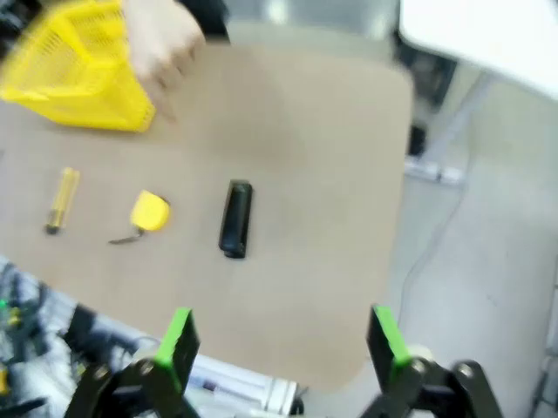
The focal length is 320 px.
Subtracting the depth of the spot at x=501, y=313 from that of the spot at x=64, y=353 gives -61.6 centimeters.
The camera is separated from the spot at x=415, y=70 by 157.2 centimeters.
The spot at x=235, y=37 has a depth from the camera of 177.1 centimeters.
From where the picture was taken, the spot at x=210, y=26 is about 69.5 centimeters away.
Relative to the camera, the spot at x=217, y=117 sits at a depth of 55.4 centimeters.
